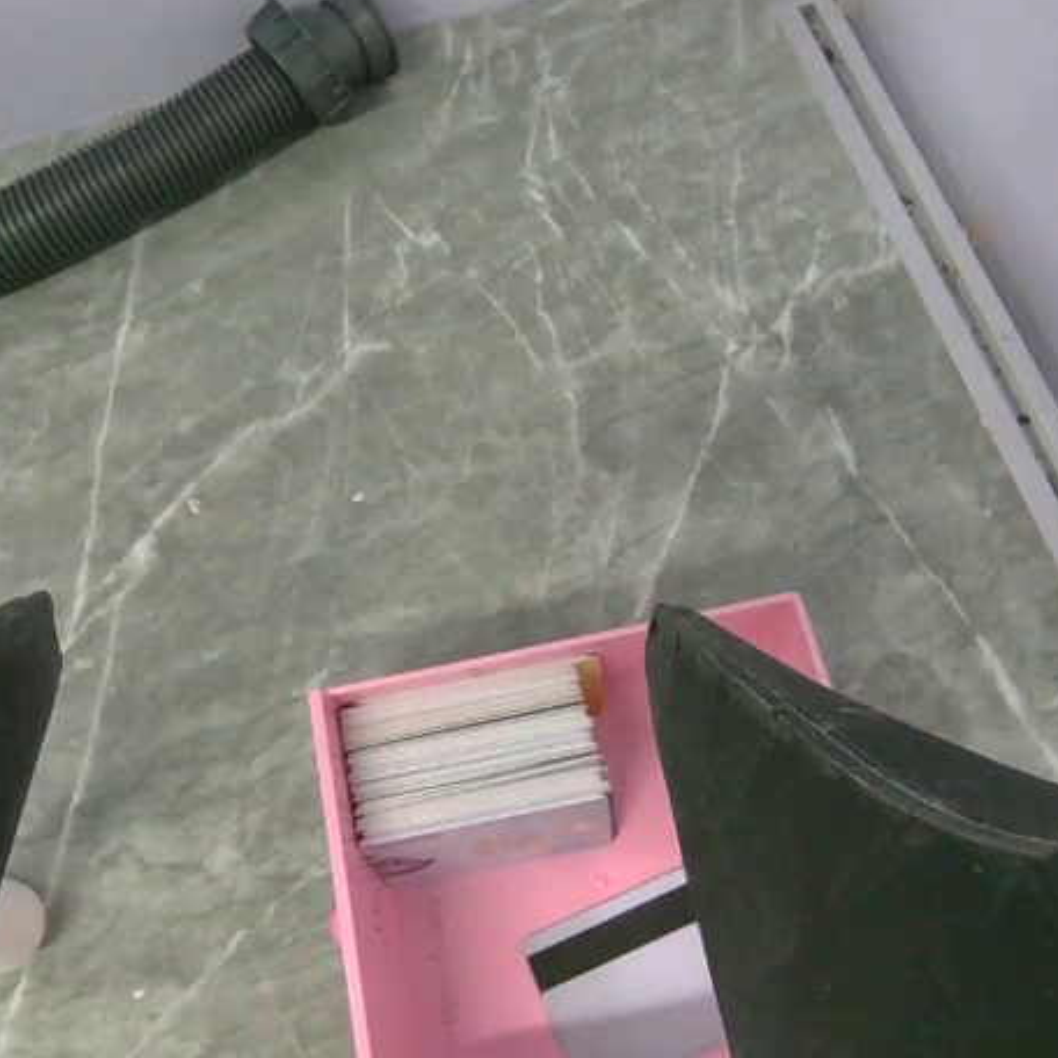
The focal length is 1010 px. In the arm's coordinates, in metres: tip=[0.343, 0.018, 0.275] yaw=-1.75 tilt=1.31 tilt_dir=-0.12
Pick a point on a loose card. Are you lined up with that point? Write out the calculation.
Loose card: at (627, 984)
Where the gripper would land, going straight down: (492, 809)
Error right in the picture ≈ 0.040 m
Error up in the picture ≈ -0.054 m
Picture right, in the arm's axes = (cos(yaw), sin(yaw)) = (cos(-1.75), sin(-1.75)) = (-0.178, -0.984)
Picture up, in the arm's axes = (-sin(yaw), cos(yaw)) = (0.984, -0.178)
Move = error right · picture right + error up · picture up = 0.040 · (-0.178, -0.984) + (-0.054) · (0.984, -0.178) = (-0.060, -0.030) m
Target = tip + move = (0.343, 0.018) + (-0.060, -0.030) = (0.283, -0.012) m
Length of the move = √((-0.060)² + (-0.030)²) = 0.067 m
Lined up (within 0.02 m)? 0.067 ≥ 0.02, so no
